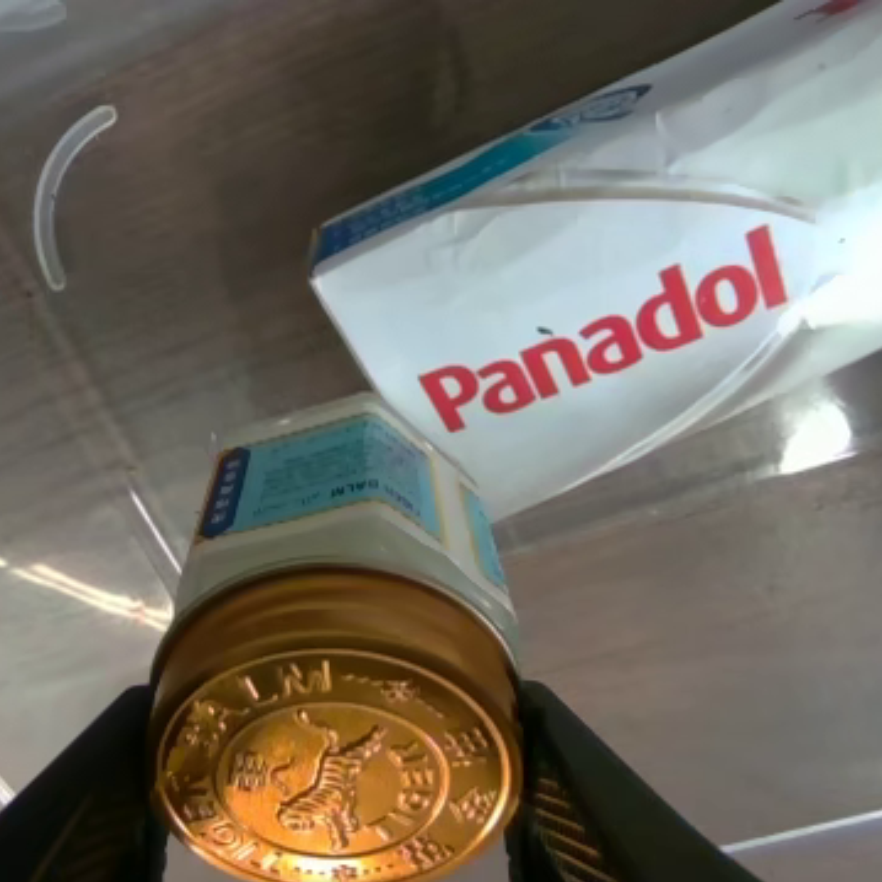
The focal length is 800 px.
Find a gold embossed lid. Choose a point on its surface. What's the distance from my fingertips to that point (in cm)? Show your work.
Where the fingertips would meet: at (336, 727), depth ~ 9.5 cm
Gold embossed lid: at (337, 760), depth ~ 7.9 cm
Forward = object depth - fingertip depth = 7.9 - 9.5 = -1.6 cm
Right of the fingertips ~ 0.0 cm
Down from the fingertips ~ -0.2 cm
Straight-line distance = sqrt(forward**2 + right**2 + down**2) = sqrt((-1.6)**2 + 0.0**2 + (-0.2)**2) = 1.6 cm
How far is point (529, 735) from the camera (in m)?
0.083
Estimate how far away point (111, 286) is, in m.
0.138
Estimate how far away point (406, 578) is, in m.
0.085
